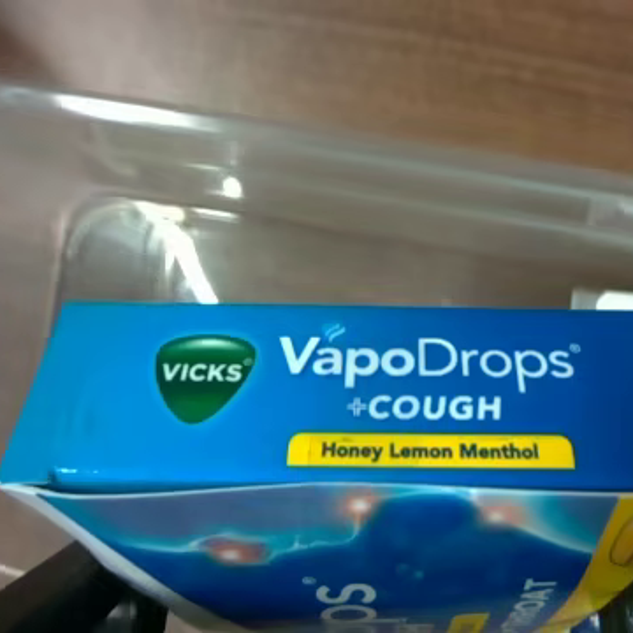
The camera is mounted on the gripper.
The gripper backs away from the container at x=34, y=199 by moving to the right.
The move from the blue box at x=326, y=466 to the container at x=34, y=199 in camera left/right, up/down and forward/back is 5 inches left, 2 inches up and 7 inches forward.
